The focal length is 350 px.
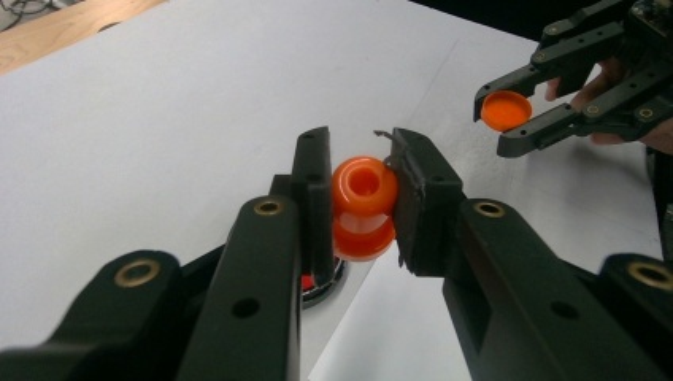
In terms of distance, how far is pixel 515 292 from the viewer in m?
0.051

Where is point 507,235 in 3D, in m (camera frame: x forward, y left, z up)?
(0.063, -0.032, -0.008)

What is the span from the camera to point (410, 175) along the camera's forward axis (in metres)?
0.085

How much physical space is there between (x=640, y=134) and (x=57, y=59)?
41.5 cm

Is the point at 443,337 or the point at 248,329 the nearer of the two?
the point at 248,329

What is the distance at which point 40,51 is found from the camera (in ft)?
1.042

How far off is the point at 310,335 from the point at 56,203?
0.171 m

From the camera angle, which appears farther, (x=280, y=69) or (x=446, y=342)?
(x=280, y=69)

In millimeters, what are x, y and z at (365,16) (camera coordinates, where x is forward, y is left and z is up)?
(402, -34, 204)

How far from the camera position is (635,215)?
0.257 metres

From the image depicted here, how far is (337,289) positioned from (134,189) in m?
0.143

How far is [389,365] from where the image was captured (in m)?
0.173

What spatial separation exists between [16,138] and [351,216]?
0.860 feet

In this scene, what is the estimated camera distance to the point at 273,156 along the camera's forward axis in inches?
9.86

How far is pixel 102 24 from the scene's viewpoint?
35.7 cm

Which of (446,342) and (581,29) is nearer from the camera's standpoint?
(446,342)

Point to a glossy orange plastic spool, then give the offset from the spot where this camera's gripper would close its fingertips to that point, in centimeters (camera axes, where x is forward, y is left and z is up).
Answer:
(362, 208), offset (-1.3, -0.2, -1.0)

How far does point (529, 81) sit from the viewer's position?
0.208 m
